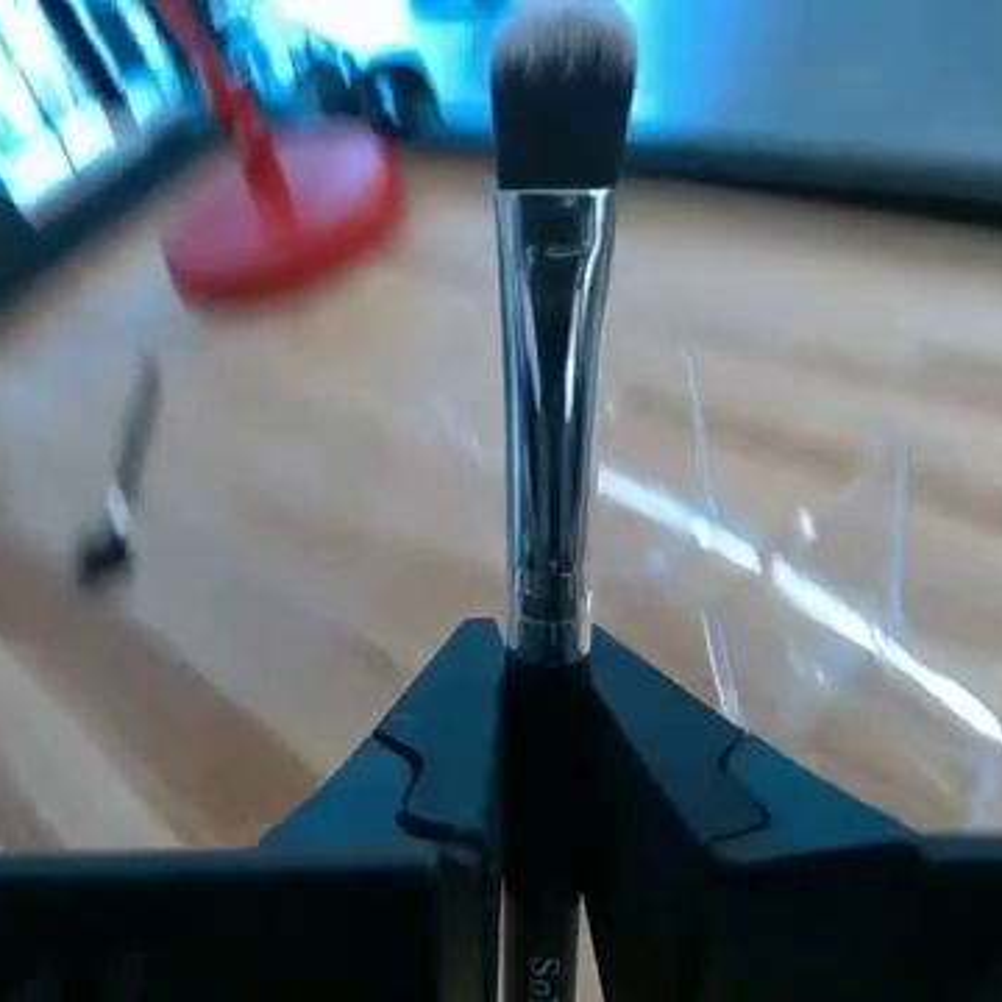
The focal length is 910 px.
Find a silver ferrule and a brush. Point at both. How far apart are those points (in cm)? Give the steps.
Silver ferrule: pixel (558, 224), depth ≈ 7.1 cm
Brush: pixel (563, 51), depth ≈ 6.6 cm
Offset in the image plane ≈ 1.1 cm
Depth offset = 7.1 − 6.6 = 0.5 cm
Straight-line distance = √(offset in the image plane² + depth offset²) = √(1.1² + 0.5²) = 1.2 cm
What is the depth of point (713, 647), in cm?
27.7
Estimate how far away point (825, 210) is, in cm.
40.2
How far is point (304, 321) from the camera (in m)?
0.474
